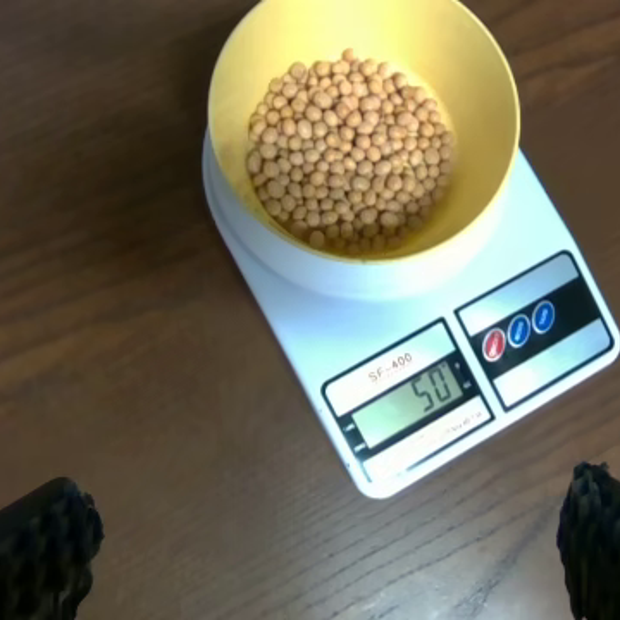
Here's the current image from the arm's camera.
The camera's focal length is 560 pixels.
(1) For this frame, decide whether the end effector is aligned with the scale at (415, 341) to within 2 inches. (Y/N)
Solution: N
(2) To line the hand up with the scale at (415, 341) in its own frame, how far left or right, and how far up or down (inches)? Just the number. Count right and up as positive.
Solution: (1.6, -2.2)
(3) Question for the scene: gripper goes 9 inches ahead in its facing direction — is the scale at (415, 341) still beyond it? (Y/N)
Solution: N
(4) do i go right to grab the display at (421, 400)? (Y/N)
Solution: Y
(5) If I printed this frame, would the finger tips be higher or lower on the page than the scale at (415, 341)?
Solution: lower
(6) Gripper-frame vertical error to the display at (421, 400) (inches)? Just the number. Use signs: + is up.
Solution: -3.1
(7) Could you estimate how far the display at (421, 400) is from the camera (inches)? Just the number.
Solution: 10.3
